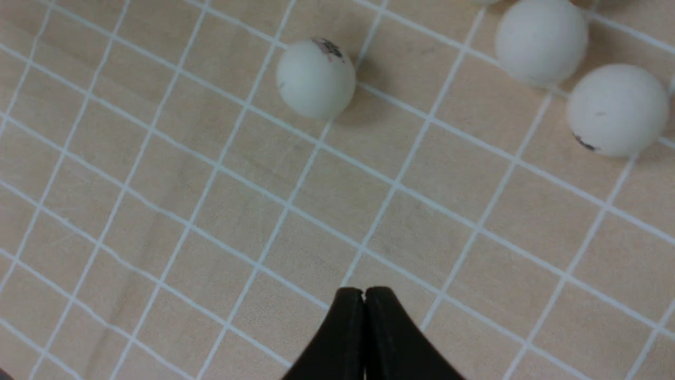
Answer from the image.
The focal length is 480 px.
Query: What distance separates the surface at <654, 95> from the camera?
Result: 200 mm
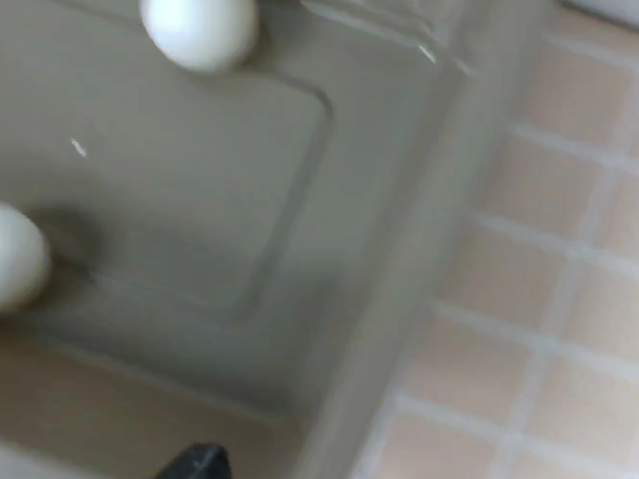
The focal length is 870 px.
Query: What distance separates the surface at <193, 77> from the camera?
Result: 358 mm
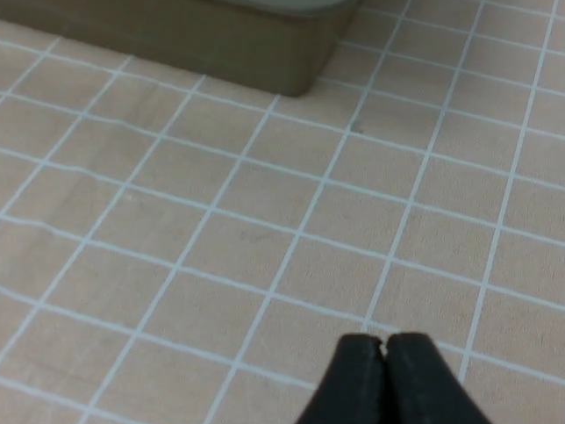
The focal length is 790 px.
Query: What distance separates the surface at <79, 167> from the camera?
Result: 437 mm
